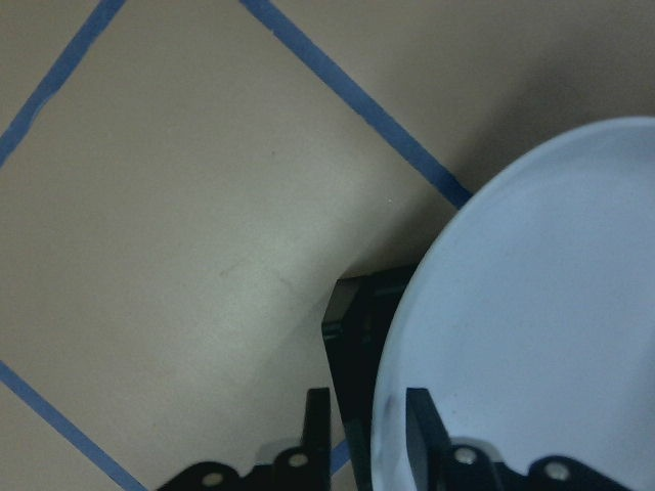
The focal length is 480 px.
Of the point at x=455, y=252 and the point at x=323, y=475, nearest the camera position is the point at x=323, y=475.
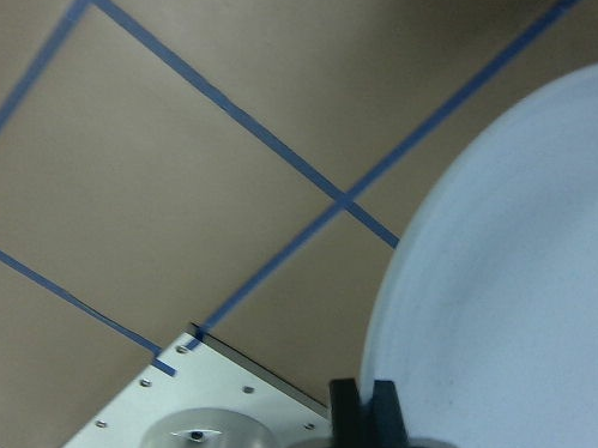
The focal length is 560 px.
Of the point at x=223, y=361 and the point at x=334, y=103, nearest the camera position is the point at x=334, y=103.
